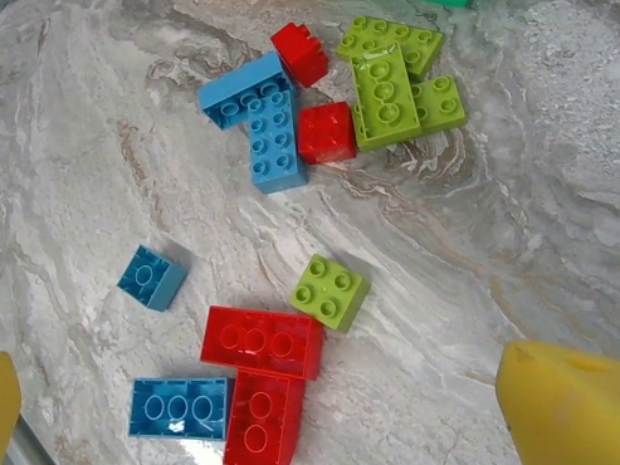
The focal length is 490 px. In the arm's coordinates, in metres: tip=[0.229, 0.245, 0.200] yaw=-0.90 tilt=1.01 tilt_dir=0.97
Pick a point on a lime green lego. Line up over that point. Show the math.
Lime green lego: at (330, 293)
Going straight down, the gripper lands at: (421, 415)
Gap right in the picture ≈ -0.034 m
Gap up in the picture ≈ 0.060 m
Picture right, in the arm's axes = (cos(yaw), sin(yaw)) = (cos(-0.90), sin(-0.90)) = (0.622, -0.783)
Picture up, in the arm's axes = (-sin(yaw), cos(yaw)) = (0.783, 0.622)
Move = gap right × picture right + gap up × picture up = -0.034 × (0.622, -0.783) + 0.060 × (0.783, 0.622) = (0.026, 0.064) m
New position = tip + move = (0.229, 0.245) + (0.026, 0.064) = (0.255, 0.309) m
Length of the move = √(0.026² + 0.064²) = 0.069 m
Already lined up (within 0.02 m)? 0.069 ≥ 0.02, so no
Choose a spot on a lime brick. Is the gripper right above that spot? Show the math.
Lime brick: at (439, 104)
Going straight down, the gripper lands at: (421, 415)
Gap right in the picture ≈ 0.042 m
Gap up in the picture ≈ 0.161 m
Picture right, in the arm's axes = (cos(yaw), sin(yaw)) = (cos(-0.90), sin(-0.90)) = (0.622, -0.783)
Picture up, in the arm's axes = (-sin(yaw), cos(yaw)) = (0.783, 0.622)
Move = gap right × picture right + gap up × picture up = 0.042 × (0.622, -0.783) + 0.161 × (0.783, 0.622) = (0.152, 0.067) m
New position = tip + move = (0.229, 0.245) + (0.152, 0.067) = (0.381, 0.312) m
Length of the move = √(0.152² + 0.067²) = 0.166 m
Lined up (within 0.02 m)? 0.166 ≥ 0.02, so no
